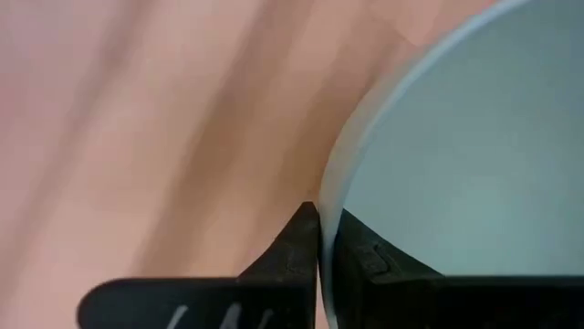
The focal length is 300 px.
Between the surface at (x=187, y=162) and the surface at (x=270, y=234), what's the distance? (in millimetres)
62 millimetres
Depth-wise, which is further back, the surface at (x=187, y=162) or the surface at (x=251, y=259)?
the surface at (x=251, y=259)
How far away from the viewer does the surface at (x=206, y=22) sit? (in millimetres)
136 millimetres
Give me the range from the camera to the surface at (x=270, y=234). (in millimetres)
170 millimetres
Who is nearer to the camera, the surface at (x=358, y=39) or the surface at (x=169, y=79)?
the surface at (x=169, y=79)
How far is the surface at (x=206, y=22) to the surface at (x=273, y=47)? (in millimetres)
34 millimetres
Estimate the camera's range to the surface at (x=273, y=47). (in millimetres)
151 millimetres
